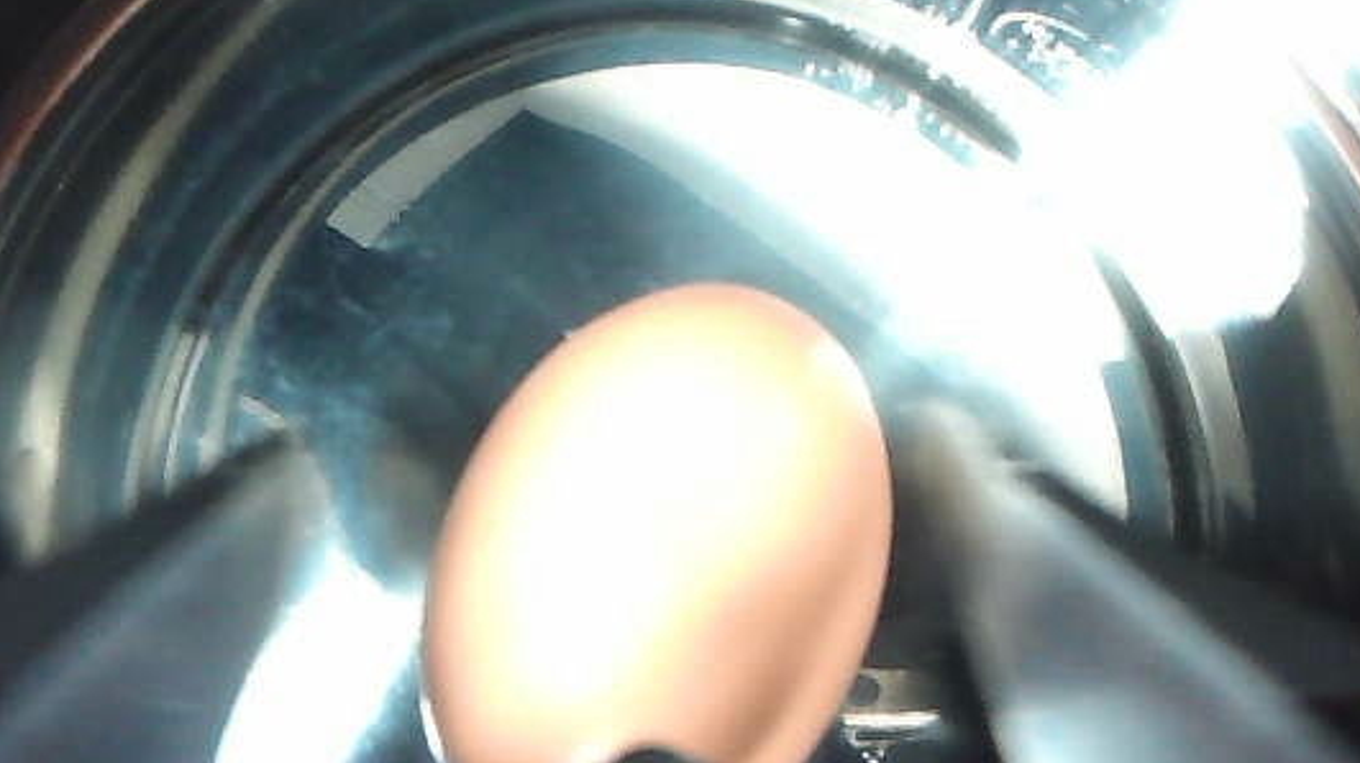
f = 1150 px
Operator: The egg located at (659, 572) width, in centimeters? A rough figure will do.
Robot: about 5 cm
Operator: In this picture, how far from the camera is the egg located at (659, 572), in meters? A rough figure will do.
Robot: about 0.10 m
